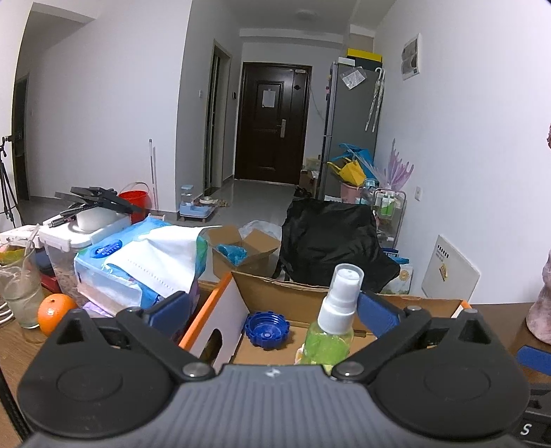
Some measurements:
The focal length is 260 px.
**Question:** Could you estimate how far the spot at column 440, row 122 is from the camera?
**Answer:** roughly 48.4 inches

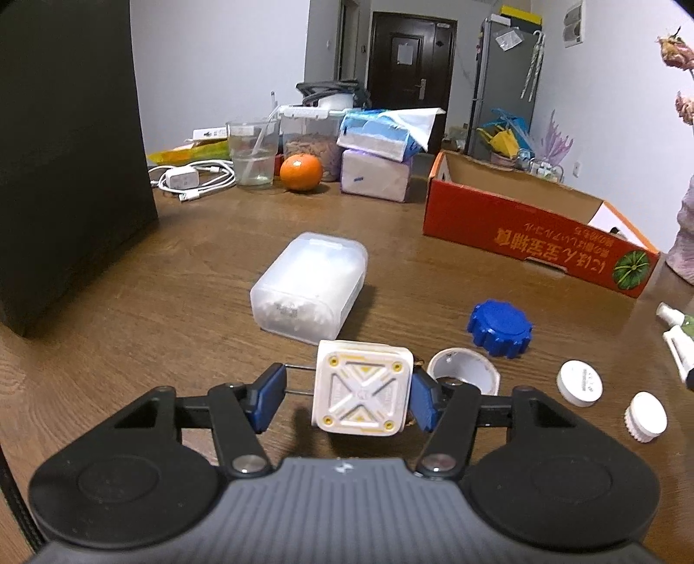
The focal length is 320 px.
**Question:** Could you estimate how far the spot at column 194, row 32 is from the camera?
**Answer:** roughly 80.5 inches

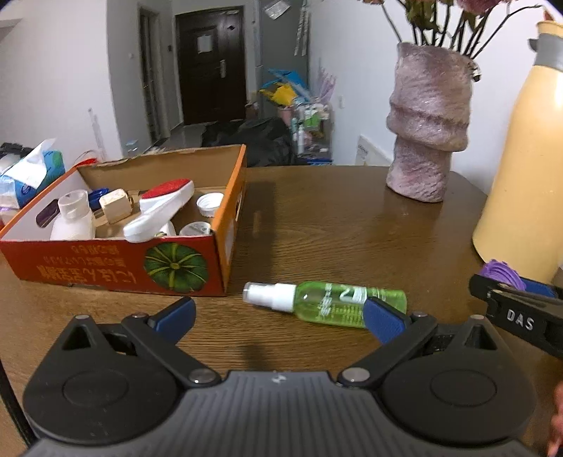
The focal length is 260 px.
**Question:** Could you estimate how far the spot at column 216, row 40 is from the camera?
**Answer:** roughly 131.5 inches

